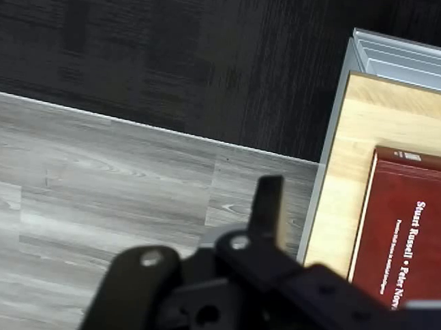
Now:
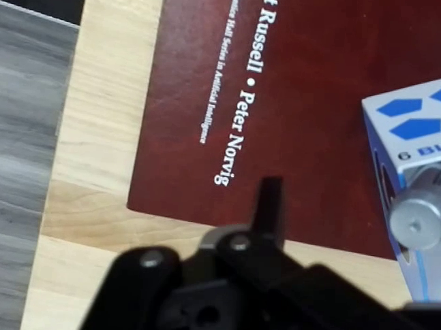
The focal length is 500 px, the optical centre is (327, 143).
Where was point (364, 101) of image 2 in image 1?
out of view
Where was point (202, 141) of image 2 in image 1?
[381, 293]
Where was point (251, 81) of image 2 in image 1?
[406, 262]
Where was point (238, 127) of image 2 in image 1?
[400, 285]
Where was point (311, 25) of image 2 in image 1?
[436, 233]
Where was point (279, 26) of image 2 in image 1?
[420, 236]
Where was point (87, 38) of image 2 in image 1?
[317, 235]
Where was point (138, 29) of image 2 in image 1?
[341, 232]
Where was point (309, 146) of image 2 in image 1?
[438, 292]
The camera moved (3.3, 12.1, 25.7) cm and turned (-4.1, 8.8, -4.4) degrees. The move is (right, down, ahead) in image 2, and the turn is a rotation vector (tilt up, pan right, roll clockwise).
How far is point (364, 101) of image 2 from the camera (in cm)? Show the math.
Same point in image 1: out of view, so can't triangulate
Depth: about 27.2 cm
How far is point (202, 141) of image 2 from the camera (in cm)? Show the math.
Same point in image 1: (381, 293)
Lens distortion: small
With the camera's turn undone = (381, 293) rotated by (4.1, -8.8, 4.4) degrees = (294, 255)
Parallax in y = 255 - 141 = 114 px
Pixels from centre = 255 - 143 = 112 px
Depth = (focal length * move down - pixels from centre * move ahead) / parallax = (500 * 12.1 - 112 * 25.7) / 114 = (6050 - 2878.4) / 114 = 3171.6 / 114 = 27.8 cm
